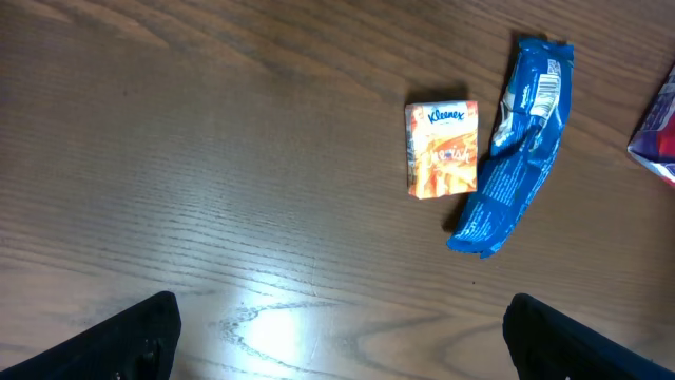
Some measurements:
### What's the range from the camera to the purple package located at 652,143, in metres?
0.319 m

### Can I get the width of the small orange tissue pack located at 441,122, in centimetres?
5.5 cm

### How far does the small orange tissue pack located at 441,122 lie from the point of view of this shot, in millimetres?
261 mm

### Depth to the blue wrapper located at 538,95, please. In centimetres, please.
27.2 cm

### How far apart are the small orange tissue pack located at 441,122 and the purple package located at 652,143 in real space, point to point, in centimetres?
22.5 cm

